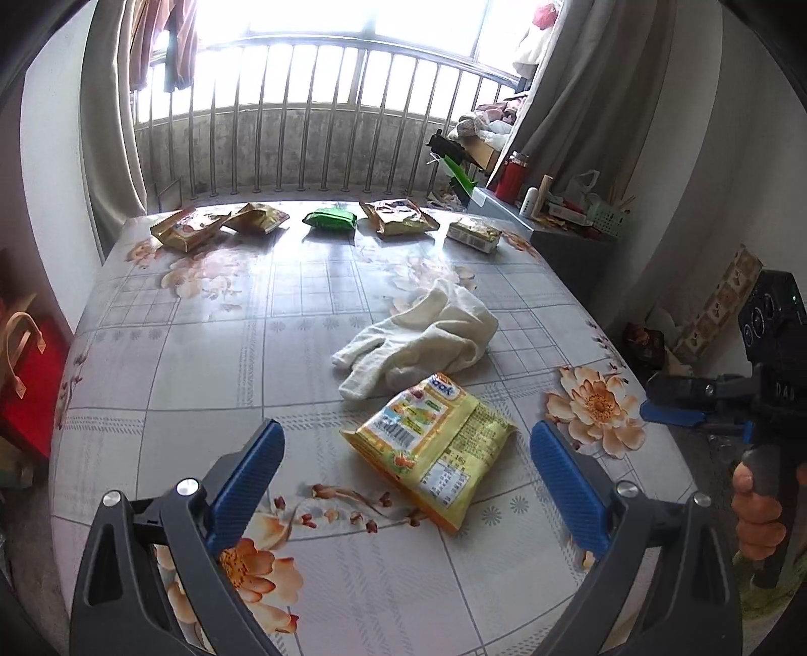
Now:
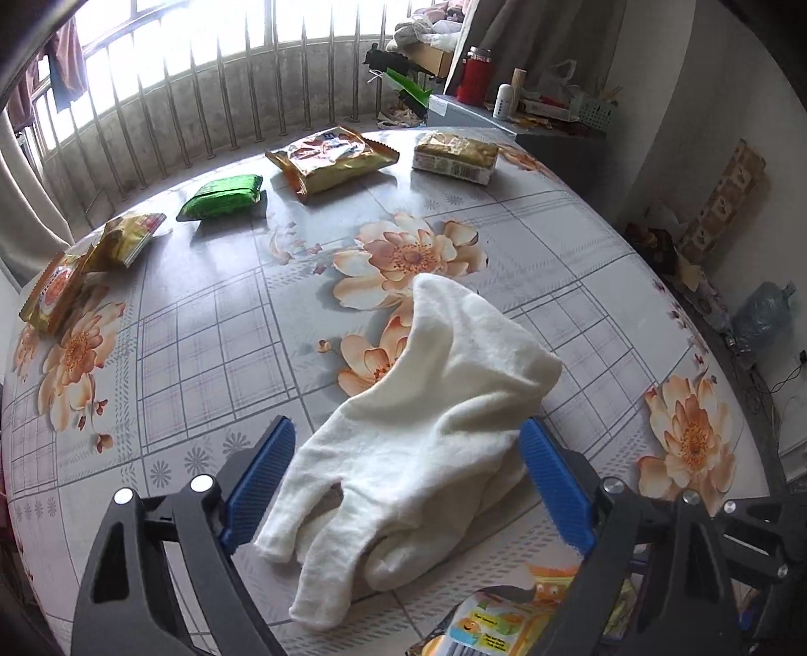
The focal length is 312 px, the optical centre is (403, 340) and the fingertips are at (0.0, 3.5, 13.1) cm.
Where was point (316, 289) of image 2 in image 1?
[384, 277]
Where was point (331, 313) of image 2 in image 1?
[390, 287]
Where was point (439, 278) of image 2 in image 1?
[447, 280]
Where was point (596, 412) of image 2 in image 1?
[521, 361]
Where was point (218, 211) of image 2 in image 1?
[329, 226]
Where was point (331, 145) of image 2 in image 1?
[401, 209]
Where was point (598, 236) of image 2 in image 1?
[554, 292]
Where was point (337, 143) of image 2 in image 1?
[405, 209]
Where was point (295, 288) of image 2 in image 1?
[372, 273]
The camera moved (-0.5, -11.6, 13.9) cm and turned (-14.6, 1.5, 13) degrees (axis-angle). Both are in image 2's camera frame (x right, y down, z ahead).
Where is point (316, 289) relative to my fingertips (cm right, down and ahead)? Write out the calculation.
Match in image 1: (384, 277)
Lens distortion: small
With the camera's turn undone = (384, 277) rotated by (14.6, -1.5, -13) degrees = (349, 196)
Shift in y = 196 - 289 = -93 px
Pixels from centre = 196 - 340 = -144 px
Depth = (focal length * move down - pixels from centre * move ahead) / shift = (312 * (-11.6) - (-144) * 13.9) / (-93) = (-3619.2 - (-2001.6)) / (-93) = -1617.6 / (-93) = 17.4 cm
Right of the camera ~ -5.0 cm
Down from the camera ~ -2.9 cm
From the fingertips = (right, down, depth) - fingertips = (-5.0, -2.9, 17.4) - (0.0, 3.5, 13.1) = (-5.0, -6.4, 4.3) cm
If I closed now, would that point be between the fingertips? no
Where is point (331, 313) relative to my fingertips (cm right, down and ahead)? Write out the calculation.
Match in image 1: (390, 287)
Lens distortion: small
With the camera's turn undone = (390, 287) rotated by (14.6, -1.5, -13) degrees = (358, 206)
Shift in y = 206 - 313 = -107 px
Pixels from centre = 206 - 340 = -134 px
Depth = (focal length * move down - pixels from centre * move ahead) / shift = (312 * (-11.6) - (-134) * 13.9) / (-107) = (-3619.2 - (-1862.6)) / (-107) = -1756.6 / (-107) = 16.4 cm
Right of the camera = (x - centre x) * depth / focal length = (331 - 403) * 16.4 / 312 = -3.8 cm
Down from the camera = (y - centre y) * depth / focal length = (313 - 340) * 16.4 / 312 = -1.4 cm
From the fingertips = (right, down, depth) - fingertips = (-3.8, -1.4, 16.4) - (0.0, 3.5, 13.1) = (-3.8, -4.9, 3.3) cm
If I closed now, would that point be between the fingertips? no
